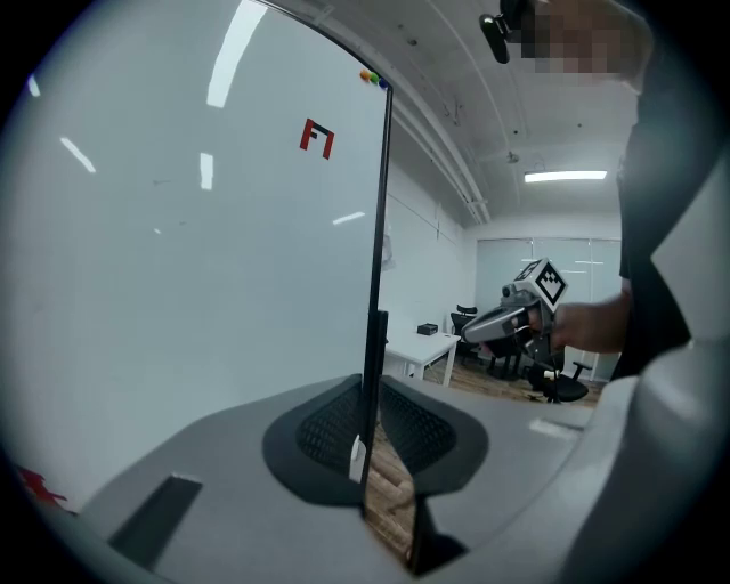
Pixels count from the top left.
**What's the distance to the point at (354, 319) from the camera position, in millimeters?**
271mm.

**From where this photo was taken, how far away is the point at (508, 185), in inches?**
100.8in.

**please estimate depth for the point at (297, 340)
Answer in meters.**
0.205m.

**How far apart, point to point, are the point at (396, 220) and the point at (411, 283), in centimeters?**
73.3cm.

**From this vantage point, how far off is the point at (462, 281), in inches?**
128.1in.

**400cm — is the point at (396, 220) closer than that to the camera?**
Yes.

